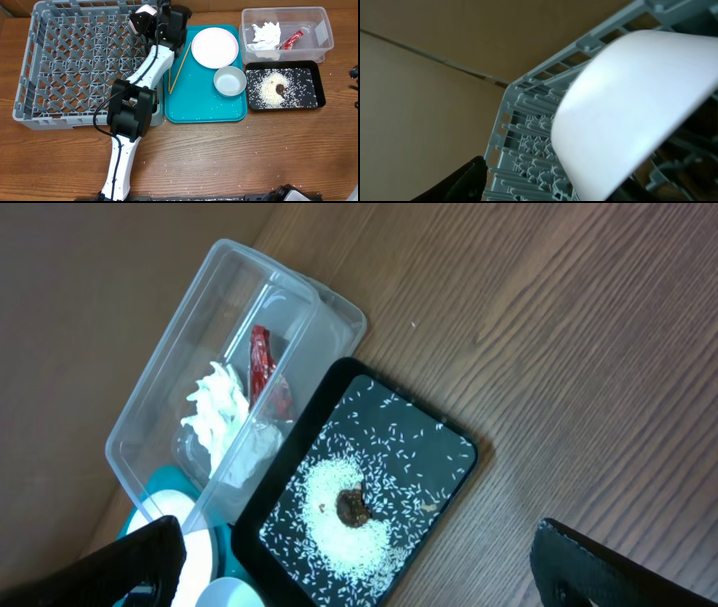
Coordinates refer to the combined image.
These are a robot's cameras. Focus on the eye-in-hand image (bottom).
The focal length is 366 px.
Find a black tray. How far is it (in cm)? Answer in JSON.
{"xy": [437, 446], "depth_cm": 37.8}
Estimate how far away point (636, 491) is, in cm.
30.1
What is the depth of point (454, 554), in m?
0.36
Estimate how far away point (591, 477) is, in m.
0.32
